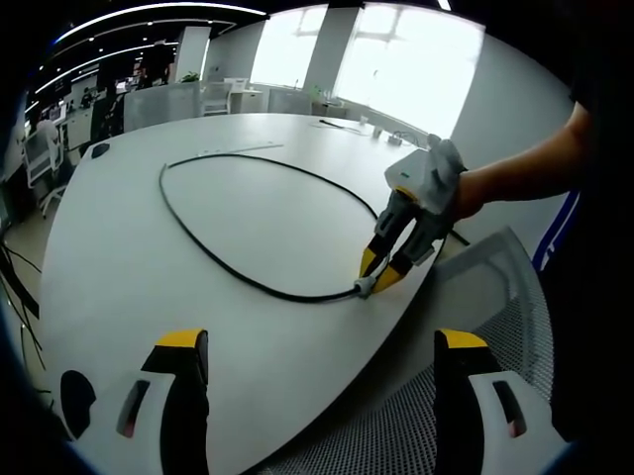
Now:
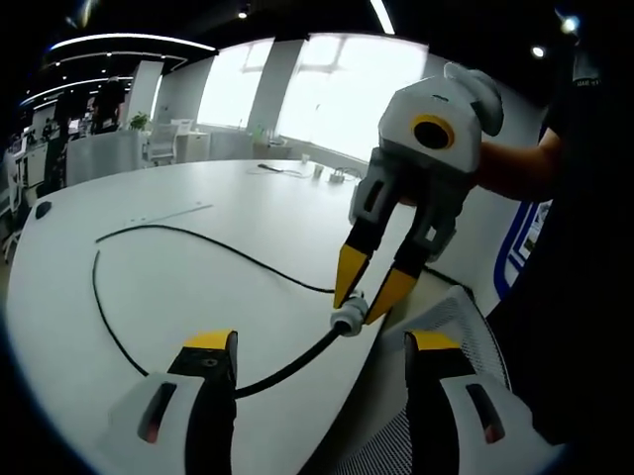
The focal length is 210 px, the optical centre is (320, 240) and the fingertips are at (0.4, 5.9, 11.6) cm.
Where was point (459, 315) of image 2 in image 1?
[506, 248]
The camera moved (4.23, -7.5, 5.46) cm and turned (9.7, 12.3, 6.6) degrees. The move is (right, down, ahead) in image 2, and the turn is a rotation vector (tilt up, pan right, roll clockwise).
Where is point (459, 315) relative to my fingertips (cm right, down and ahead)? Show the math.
Same point in image 1: (506, 248)
Lens distortion: too large to triangulate
Depth ~ 22.4 cm
Right of the camera ~ 18.6 cm
Down from the camera ~ 10.0 cm
Offset = (right, down, depth) - fingertips = (18.6, 10.0, 22.4) - (0.4, 5.9, 11.6) = (18.2, 4.1, 10.8) cm
Is that point where the fingertips would close? no
